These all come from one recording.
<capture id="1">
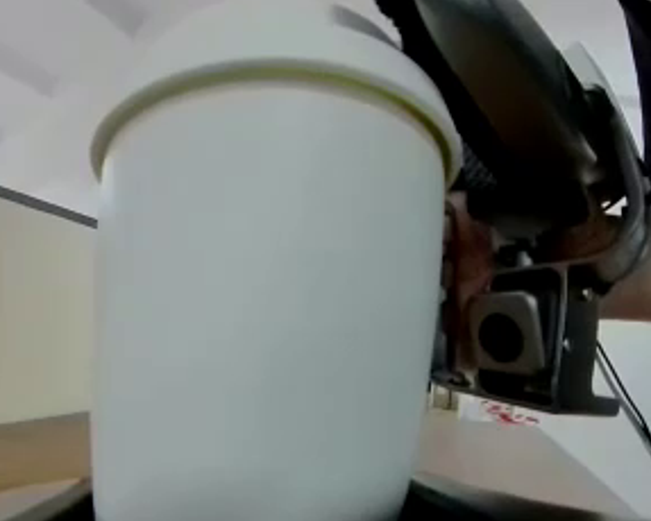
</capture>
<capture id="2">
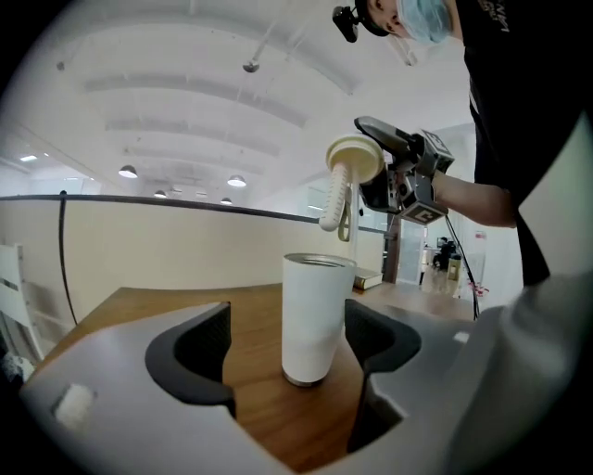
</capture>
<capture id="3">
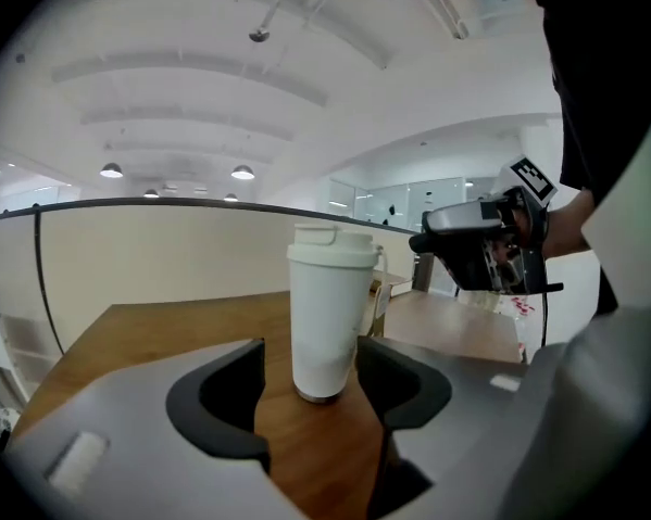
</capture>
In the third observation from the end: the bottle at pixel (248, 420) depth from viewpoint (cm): 5.6
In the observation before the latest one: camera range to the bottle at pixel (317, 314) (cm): 12.0
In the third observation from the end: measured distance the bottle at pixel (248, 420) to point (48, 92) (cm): 489.6
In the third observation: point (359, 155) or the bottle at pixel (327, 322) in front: bottle at pixel (327, 322)
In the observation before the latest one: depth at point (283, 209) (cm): 431.9
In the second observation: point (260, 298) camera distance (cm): 40.4
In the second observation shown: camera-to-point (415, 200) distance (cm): 14.9
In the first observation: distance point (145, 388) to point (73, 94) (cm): 458.2
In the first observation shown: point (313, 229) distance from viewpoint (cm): 6.3
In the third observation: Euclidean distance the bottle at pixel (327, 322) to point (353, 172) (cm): 495.2
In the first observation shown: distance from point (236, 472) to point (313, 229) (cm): 4.7
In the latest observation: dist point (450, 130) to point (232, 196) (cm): 604.7
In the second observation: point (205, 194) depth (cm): 506.5
